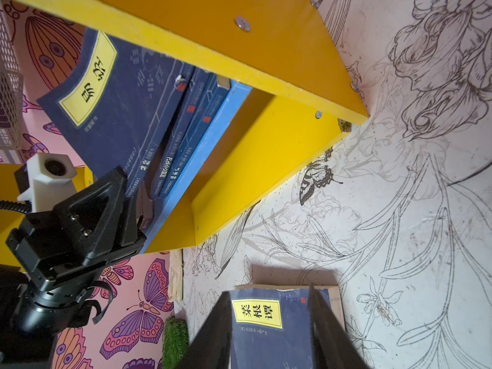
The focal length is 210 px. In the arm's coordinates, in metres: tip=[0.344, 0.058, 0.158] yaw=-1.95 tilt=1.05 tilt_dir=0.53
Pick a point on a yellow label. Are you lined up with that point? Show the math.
Yellow label: pixel (79, 102)
Going straight down, the gripper lands at: (404, 254)
Offset right in the image ≈ -0.208 m
Offset up in the image ≈ 0.141 m
Image right, in the arm's axes = (cos(yaw), sin(yaw)) = (cos(-1.95), sin(-1.95)) = (-0.370, -0.929)
Image up, in the arm's axes = (-sin(yaw), cos(yaw)) = (0.929, -0.370)
Move = offset right × image right + offset up × image up = -0.208 × (-0.370, -0.929) + 0.141 × (0.929, -0.370) = (0.208, 0.141) m
Goal = tip + move = (0.344, 0.058) + (0.208, 0.141) = (0.552, 0.199) m
Distance to move = √(0.208² + 0.141²) = 0.251 m
Lined up (within 0.02 m)? 0.251 ≥ 0.02, so no
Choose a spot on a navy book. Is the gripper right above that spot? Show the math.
Navy book: pixel (271, 348)
Going straight down, the gripper lands at: (404, 254)
Offset right in the image ≈ -0.149 m
Offset up in the image ≈ -0.131 m
Image right, in the arm's axes = (cos(yaw), sin(yaw)) = (cos(-1.95), sin(-1.95)) = (-0.370, -0.929)
Image up, in the arm's axes = (-sin(yaw), cos(yaw)) = (0.929, -0.370)
Move = offset right × image right + offset up × image up = -0.149 × (-0.370, -0.929) + (-0.131) × (0.929, -0.370) = (-0.067, 0.187) m
Goal = tip + move = (0.344, 0.058) + (-0.067, 0.187) = (0.277, 0.245) m
Distance to move = √((-0.067)² + 0.187²) = 0.199 m
Lined up (within 0.02 m)? 0.199 ≥ 0.02, so no
